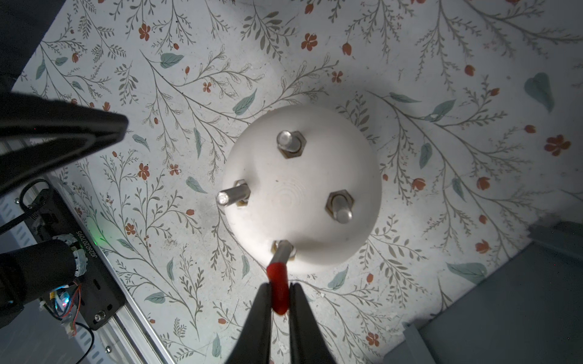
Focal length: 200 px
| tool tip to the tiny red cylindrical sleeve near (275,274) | 18 mm |
